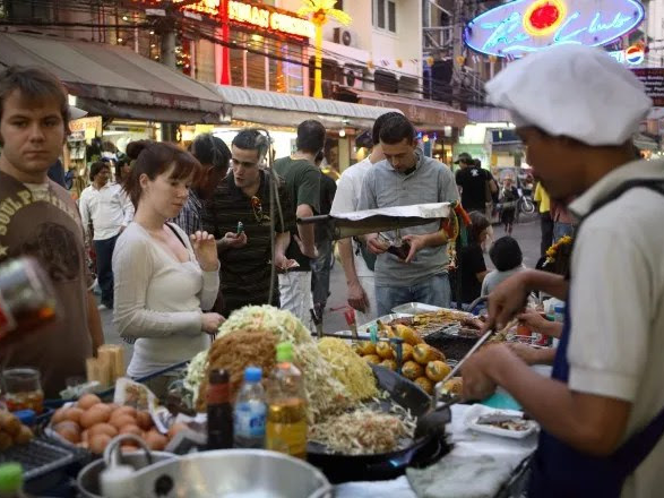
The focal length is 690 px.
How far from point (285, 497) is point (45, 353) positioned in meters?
1.46

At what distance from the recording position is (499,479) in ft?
7.42

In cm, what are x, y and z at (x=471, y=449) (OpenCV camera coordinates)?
(51, 73, 255)

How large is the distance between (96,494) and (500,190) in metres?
25.8

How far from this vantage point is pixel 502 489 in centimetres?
225

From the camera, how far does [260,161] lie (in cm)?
525

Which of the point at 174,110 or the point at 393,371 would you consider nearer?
the point at 393,371

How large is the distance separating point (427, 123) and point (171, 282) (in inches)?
940

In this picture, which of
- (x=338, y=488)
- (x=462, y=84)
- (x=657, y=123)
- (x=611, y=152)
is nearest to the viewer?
(x=611, y=152)

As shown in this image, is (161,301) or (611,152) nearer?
(611,152)

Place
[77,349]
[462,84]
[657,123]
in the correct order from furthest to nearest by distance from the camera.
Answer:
1. [657,123]
2. [462,84]
3. [77,349]

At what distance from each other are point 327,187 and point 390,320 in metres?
2.56

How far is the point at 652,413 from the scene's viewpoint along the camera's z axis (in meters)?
1.77

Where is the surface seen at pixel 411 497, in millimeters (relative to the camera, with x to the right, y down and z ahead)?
(243, 762, 2137)

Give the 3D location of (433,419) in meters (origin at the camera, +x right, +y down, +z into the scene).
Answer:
(0.35, 0.59, 2.42)

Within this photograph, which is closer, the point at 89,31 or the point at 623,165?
the point at 623,165

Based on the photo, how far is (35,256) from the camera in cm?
276

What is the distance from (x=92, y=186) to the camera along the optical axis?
1070 cm

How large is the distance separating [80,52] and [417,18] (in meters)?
18.7

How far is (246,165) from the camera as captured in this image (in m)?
5.10

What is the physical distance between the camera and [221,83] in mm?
19185

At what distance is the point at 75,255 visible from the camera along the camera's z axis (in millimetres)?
2931

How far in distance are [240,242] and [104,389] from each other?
93.6 inches
